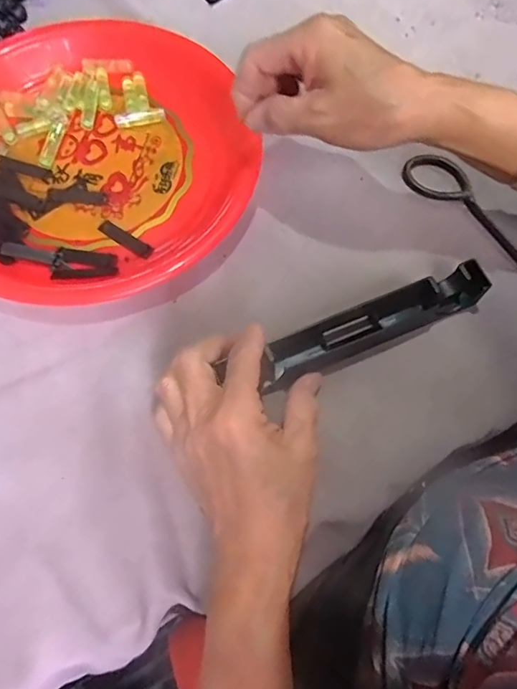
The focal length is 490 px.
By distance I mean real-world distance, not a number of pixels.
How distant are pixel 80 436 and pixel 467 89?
1.039ft

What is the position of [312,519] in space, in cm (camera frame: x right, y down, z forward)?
(3.5, 11.1, 30.8)

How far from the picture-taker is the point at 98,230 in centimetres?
38.4

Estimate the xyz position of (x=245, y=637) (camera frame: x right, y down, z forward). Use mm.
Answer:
(-6, 146, 243)

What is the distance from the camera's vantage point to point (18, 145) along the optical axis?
41.1 centimetres

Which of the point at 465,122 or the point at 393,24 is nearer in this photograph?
the point at 465,122

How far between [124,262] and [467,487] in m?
0.297

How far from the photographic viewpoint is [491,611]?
0.861ft

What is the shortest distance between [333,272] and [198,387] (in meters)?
0.145

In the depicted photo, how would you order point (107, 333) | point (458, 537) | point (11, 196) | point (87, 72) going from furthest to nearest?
point (87, 72) > point (11, 196) > point (107, 333) > point (458, 537)

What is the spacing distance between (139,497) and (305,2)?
1.516 feet

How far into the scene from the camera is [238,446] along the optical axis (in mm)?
267

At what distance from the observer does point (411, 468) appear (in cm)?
32.8

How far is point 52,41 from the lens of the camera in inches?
17.14

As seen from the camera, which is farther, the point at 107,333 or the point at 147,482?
the point at 107,333

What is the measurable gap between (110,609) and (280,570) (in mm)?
110

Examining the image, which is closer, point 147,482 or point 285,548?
point 285,548

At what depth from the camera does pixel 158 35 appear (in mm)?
432

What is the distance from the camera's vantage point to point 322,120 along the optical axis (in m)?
0.295

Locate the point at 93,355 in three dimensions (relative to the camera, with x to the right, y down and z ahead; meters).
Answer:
(-0.113, 0.008, 0.351)

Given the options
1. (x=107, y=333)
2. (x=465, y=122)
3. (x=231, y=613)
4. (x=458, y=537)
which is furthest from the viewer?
(x=107, y=333)

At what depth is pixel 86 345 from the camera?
354 mm

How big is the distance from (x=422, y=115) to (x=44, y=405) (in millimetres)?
300
